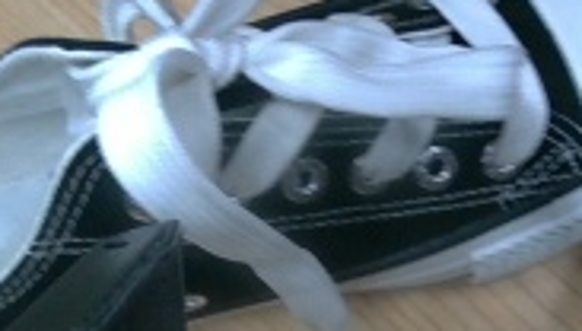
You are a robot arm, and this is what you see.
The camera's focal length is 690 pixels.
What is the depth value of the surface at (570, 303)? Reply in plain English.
Close to 18.3 centimeters.
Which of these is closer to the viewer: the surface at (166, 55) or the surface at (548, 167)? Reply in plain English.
The surface at (166, 55) is closer.
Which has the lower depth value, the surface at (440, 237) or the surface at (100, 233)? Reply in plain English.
Closer: the surface at (100, 233)
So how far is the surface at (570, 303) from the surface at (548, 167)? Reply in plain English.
I get 4.9 centimeters.
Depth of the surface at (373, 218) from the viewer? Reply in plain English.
Its depth is about 15.2 centimeters.
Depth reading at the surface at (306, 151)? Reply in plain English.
I'd say 14.0 centimeters.
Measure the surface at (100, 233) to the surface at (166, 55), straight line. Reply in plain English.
My estimate is 3.0 centimeters.
